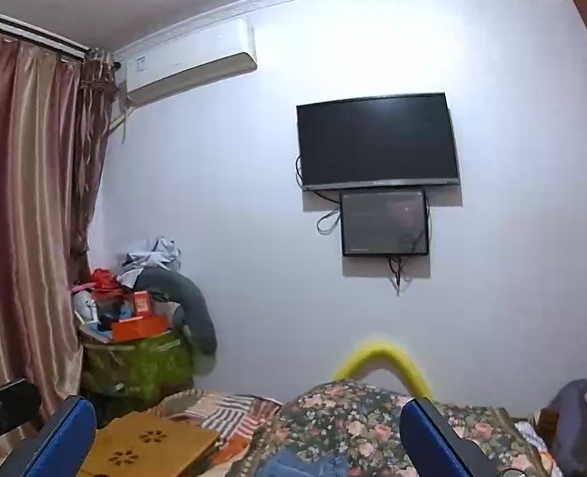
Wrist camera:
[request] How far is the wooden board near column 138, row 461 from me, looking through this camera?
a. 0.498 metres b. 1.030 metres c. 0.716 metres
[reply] c
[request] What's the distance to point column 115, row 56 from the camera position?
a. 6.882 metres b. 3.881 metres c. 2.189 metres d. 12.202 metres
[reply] c
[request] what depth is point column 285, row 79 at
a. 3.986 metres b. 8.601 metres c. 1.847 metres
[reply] c
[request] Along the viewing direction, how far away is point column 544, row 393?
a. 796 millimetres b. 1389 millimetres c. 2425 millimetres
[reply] b
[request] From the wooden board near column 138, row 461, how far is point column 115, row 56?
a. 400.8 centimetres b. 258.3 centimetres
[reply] b
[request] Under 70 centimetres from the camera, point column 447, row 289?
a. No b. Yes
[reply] a
